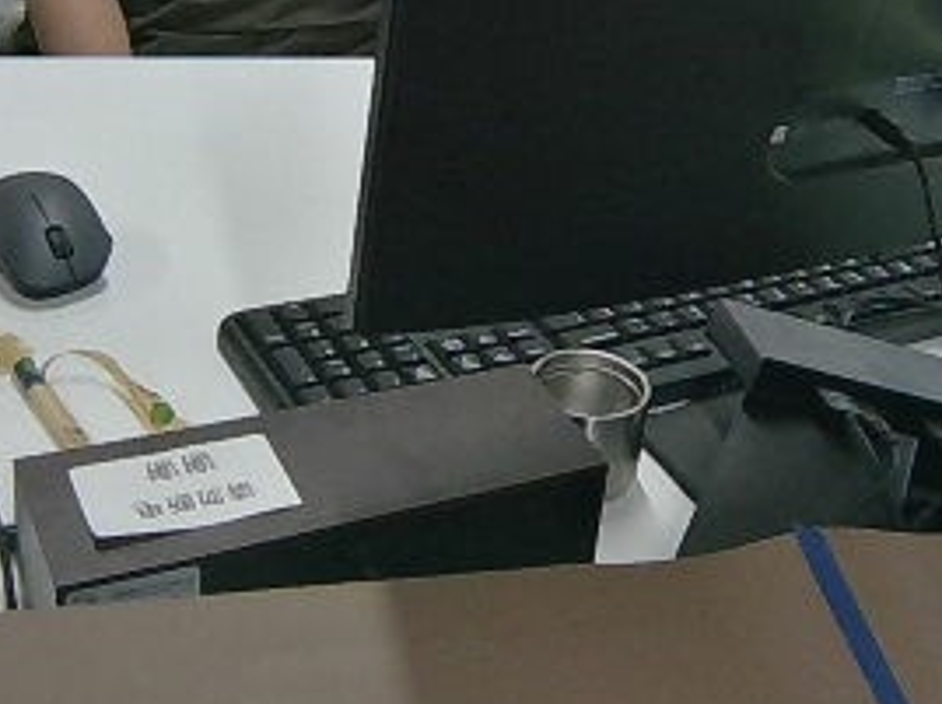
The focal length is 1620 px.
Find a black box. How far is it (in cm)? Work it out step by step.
Location: (463, 474)
Edge pixels: (19, 509), (598, 461)
Size in pixels = sqrt((598 - 19)**2 + (509 - 461)**2) = 581 px
Physical size ~ 23.0 cm
Depth = focal length * physical size / size in pixels = 1620 * 23.0 / 581 = 64.1 cm
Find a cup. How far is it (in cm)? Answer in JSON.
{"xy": [604, 390], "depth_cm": 77.2}
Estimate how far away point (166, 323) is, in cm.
85.9
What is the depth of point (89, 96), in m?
1.099
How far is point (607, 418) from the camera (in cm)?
72.8
